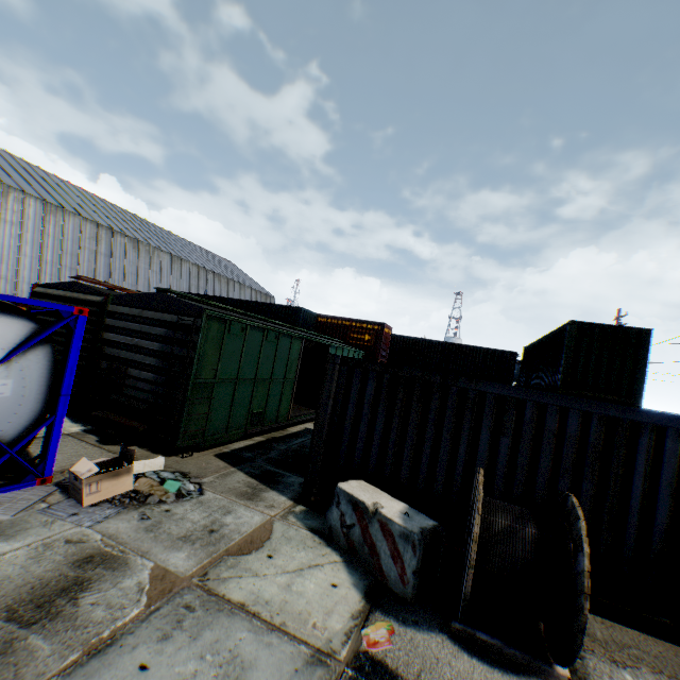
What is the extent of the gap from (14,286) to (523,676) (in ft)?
118

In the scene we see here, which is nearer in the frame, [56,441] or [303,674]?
[303,674]

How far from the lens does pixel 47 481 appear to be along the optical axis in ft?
18.7

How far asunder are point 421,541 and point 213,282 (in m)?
47.6

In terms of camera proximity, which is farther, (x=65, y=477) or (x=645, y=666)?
(x=65, y=477)

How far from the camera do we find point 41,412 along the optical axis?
5.66 meters

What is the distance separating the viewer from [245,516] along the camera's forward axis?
19.1 ft

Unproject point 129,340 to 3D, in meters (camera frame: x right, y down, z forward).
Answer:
(-5.32, 0.01, 8.58)

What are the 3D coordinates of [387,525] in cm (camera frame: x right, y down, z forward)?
(67, 264, 484)

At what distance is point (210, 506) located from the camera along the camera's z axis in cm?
596

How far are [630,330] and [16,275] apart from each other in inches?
1517

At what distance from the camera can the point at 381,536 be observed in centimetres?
487

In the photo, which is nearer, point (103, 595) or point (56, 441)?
point (103, 595)

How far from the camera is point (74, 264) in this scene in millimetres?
30266

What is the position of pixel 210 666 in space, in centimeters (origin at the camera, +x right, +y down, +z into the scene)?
(-118, 298, 310)

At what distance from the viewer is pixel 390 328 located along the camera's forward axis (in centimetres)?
2695

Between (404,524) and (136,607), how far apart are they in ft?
10.6

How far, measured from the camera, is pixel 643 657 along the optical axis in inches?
165

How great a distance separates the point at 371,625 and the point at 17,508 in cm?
519

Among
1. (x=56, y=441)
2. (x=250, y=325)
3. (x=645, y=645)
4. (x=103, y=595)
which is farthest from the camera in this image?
(x=250, y=325)

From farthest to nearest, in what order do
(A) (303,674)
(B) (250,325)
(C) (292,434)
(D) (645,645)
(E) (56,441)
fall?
(C) (292,434), (B) (250,325), (E) (56,441), (D) (645,645), (A) (303,674)

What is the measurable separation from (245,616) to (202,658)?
62cm

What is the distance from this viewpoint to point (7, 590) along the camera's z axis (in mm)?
3516
